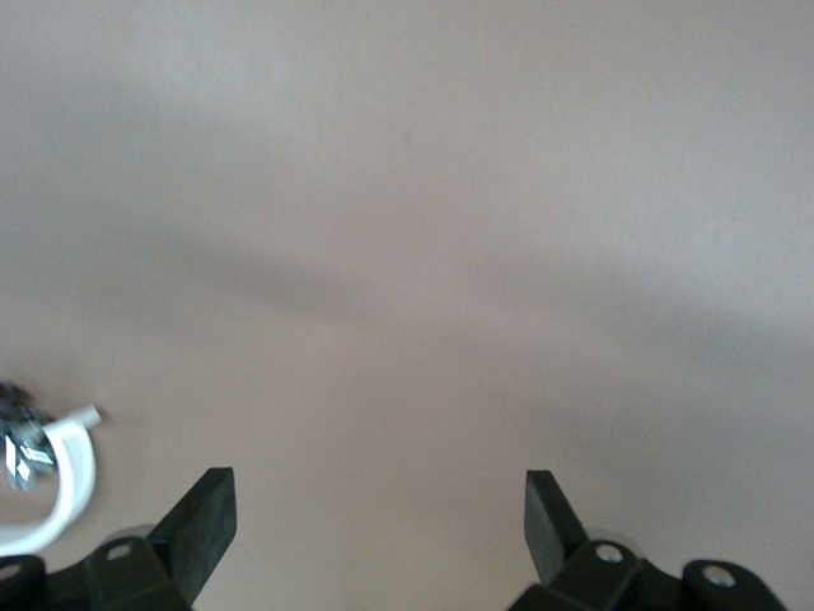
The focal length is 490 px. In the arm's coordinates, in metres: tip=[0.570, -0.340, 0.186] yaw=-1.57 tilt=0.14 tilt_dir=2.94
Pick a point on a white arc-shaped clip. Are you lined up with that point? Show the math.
White arc-shaped clip: pixel (69, 438)
Going straight down, the gripper lands at: (403, 338)
Error right in the image: about -0.250 m
Error up in the image: about -0.071 m
Image right, in the arm's axes = (cos(yaw), sin(yaw)) = (cos(-1.57), sin(-1.57)) = (0.001, -1.000)
Image up, in the arm's axes = (-sin(yaw), cos(yaw)) = (1.000, 0.001)
Move = error right * image right + error up * image up = -0.250 * (0.001, -1.000) + (-0.071) * (1.000, 0.001) = (-0.071, 0.250) m
New position = tip + move = (0.570, -0.340) + (-0.071, 0.250) = (0.499, -0.090) m
Distance to move = sqrt((-0.071)^2 + 0.250^2) = 0.260 m
Lined up (within 0.02 m)? 0.260 >= 0.02, so no
